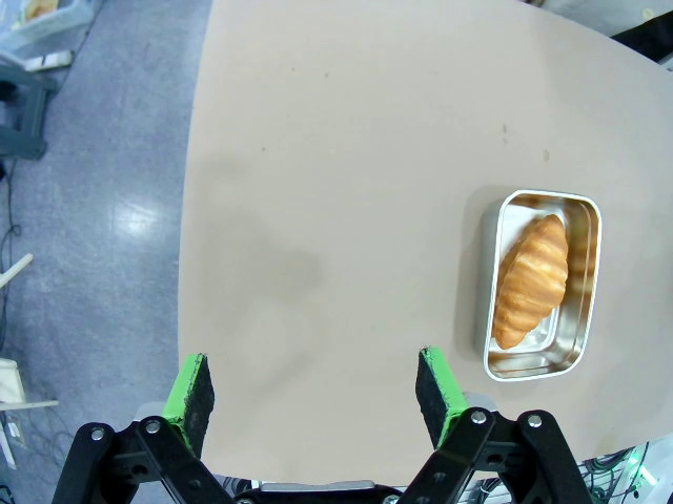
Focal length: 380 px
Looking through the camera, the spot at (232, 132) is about 14 in away.
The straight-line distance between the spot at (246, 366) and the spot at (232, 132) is 9 in.
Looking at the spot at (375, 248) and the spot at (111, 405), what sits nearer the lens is the spot at (375, 248).
